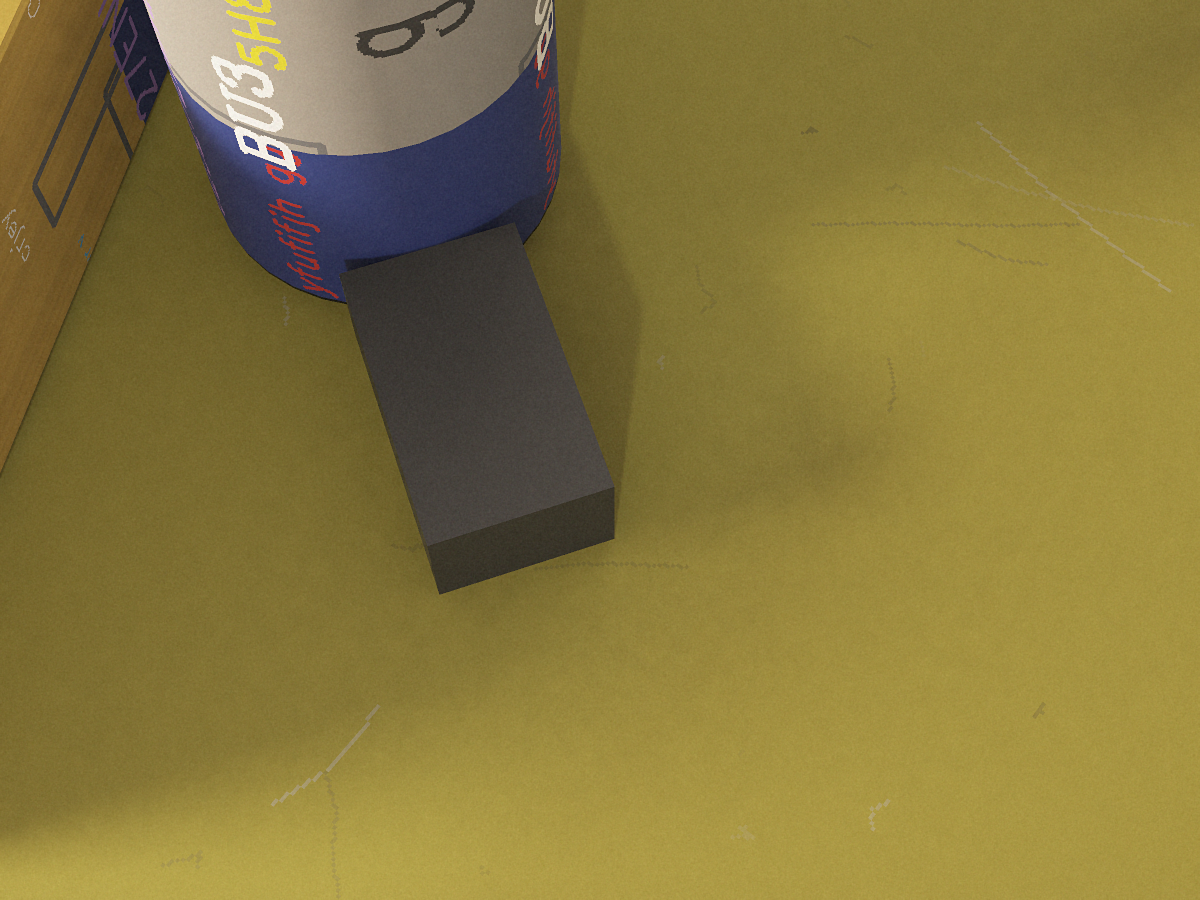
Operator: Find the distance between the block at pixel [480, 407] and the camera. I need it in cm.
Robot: Approx. 29.9 centimetres.
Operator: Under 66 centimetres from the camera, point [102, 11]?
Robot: Yep.
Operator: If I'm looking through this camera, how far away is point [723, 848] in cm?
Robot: Approx. 29.0 centimetres.
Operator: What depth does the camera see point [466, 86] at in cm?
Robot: Approx. 27.9 centimetres.
